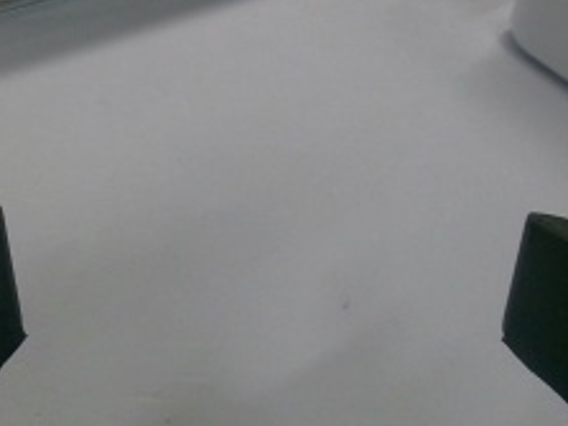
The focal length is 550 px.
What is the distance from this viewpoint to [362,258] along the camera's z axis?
176mm

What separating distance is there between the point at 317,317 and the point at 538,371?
0.073m

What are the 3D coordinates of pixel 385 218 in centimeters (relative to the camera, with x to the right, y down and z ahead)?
(3.3, 0.2, 18.8)

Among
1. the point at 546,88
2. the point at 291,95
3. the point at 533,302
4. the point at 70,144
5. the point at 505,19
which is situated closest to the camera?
the point at 533,302

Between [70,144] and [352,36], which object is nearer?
[70,144]

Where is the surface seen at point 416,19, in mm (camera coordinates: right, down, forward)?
(61, -91, 274)

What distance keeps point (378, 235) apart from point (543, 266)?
0.296 ft

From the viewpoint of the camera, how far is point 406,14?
0.908 ft

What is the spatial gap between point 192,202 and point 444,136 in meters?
0.102

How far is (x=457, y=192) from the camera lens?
0.658 ft

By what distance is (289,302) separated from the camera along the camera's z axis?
0.162 metres

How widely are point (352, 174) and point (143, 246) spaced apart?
0.256 ft

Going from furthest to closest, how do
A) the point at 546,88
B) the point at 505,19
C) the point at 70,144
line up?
the point at 505,19 > the point at 546,88 > the point at 70,144

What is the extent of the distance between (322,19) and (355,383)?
17.9 cm

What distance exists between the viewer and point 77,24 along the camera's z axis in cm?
24.1

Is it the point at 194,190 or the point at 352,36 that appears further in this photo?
the point at 352,36

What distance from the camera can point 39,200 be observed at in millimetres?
174

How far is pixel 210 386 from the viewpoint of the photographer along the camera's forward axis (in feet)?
0.462

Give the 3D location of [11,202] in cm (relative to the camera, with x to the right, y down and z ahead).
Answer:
(-8.9, -0.3, 17.2)

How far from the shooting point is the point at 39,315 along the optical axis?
0.483 feet

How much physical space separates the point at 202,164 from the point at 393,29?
126 mm

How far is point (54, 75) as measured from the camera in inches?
8.54

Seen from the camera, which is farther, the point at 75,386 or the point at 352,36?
the point at 352,36
